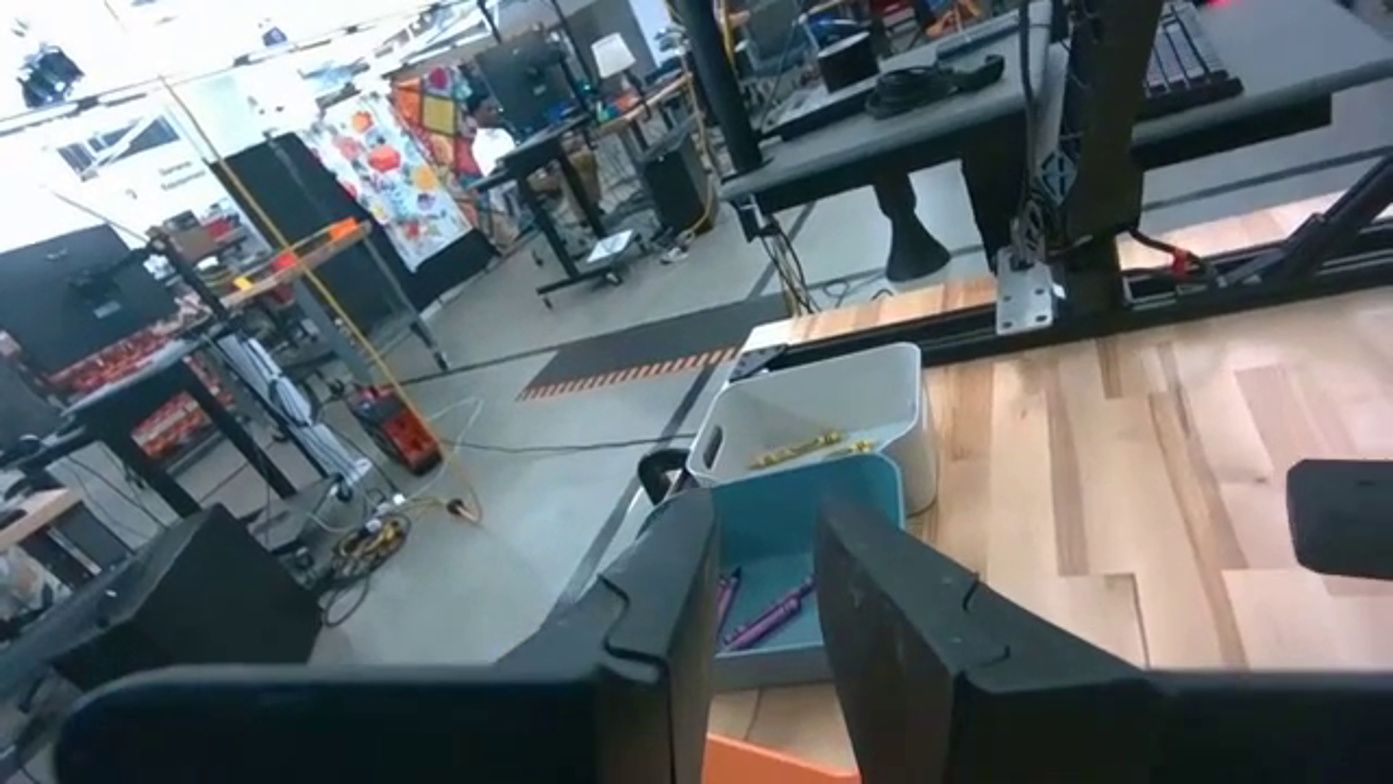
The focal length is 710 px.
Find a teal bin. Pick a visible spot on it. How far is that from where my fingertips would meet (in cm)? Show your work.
Where the fingertips would meet: pixel (768, 521), depth ≈ 11.0 cm
Teal bin: pixel (767, 504), depth ≈ 54.4 cm
Ahead = object depth - fingertip depth = 54.4 - 11.0 = 43.4 cm
Right of the fingertips ≈ 4.0 cm
Down from the fingertips ≈ 6.2 cm
Distance = sqrt(ahead^2 + right^2 + down^2) = sqrt(43.4^2 + 4.0^2 + 6.2^2) = 44.0 cm
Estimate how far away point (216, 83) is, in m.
4.48
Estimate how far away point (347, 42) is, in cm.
511.2
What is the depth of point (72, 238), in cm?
261.9
